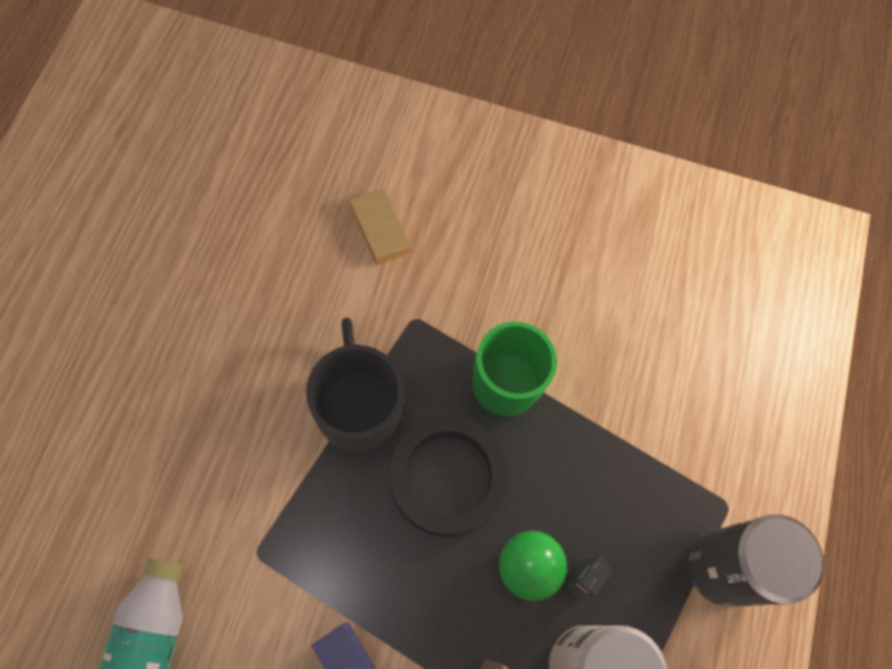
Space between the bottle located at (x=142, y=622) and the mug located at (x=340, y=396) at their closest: 16 cm
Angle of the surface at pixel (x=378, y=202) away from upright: 90 degrees
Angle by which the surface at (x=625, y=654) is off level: 0 degrees
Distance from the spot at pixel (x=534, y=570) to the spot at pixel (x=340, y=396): 24 cm
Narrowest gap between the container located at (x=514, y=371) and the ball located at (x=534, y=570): 11 cm
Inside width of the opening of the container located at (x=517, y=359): 6 cm
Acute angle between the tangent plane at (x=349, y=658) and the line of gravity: 90 degrees
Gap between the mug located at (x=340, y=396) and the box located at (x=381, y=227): 8 cm
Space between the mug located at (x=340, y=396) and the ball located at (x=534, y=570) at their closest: 14 cm
